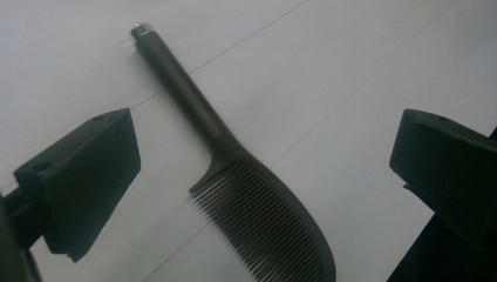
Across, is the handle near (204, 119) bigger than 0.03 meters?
Nope.

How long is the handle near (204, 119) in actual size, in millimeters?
107 millimeters.

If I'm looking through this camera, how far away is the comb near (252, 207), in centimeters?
16.8 centimeters.

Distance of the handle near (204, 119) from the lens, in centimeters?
17.2 centimeters.

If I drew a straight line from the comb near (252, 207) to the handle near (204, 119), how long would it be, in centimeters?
6.7 centimeters.

